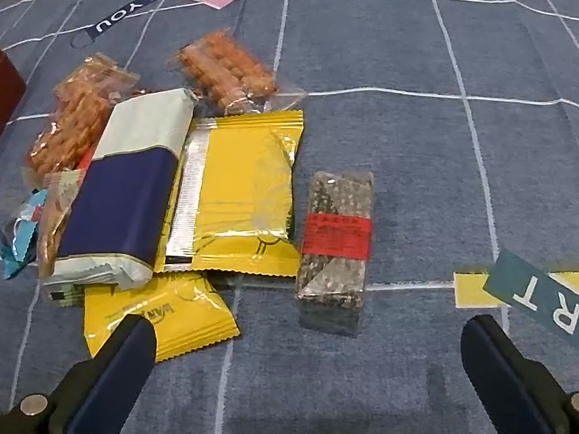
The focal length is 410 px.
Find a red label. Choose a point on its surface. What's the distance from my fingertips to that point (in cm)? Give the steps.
Where the fingertips would meet: at (311, 319), depth: about 12.9 cm
Red label: at (333, 235), depth: about 16.2 cm
Forward = object depth - fingertip depth = 16.2 - 12.9 = 3.3 cm
Right of the fingertips: about 0.9 cm
Down from the fingertips: about -2.6 cm
Straight-line distance = sqrt(forward^2 + right^2 + down^2) = sqrt(3.3^2 + 0.9^2 + (-2.6)^2) = 4.3 cm
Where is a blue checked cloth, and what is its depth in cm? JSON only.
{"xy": [523, 101], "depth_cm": 23.6}
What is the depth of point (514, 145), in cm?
21.9
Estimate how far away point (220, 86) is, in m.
0.242
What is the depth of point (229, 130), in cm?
21.2
